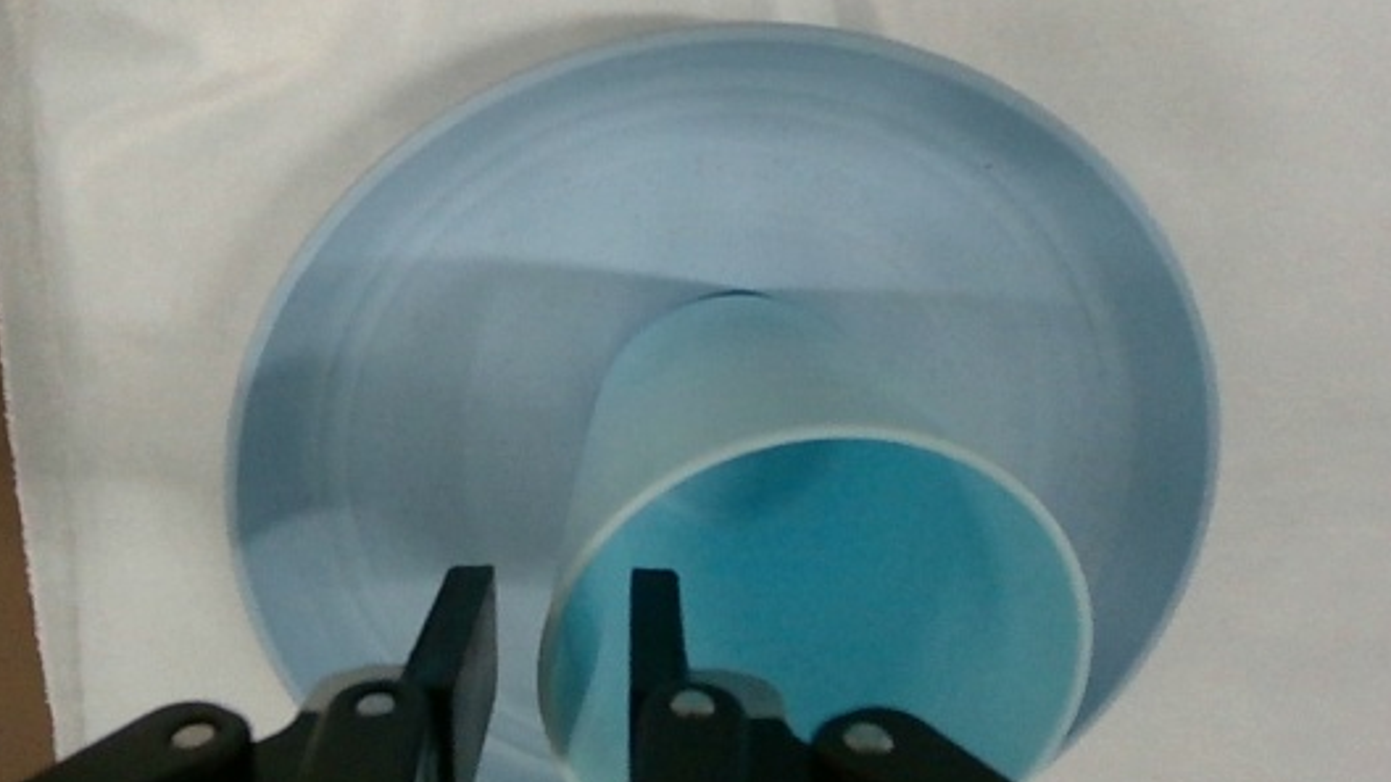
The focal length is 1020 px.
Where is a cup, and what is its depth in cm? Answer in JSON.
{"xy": [862, 562], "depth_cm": 19.4}
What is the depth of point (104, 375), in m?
0.211
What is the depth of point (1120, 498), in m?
0.221
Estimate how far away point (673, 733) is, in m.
0.113
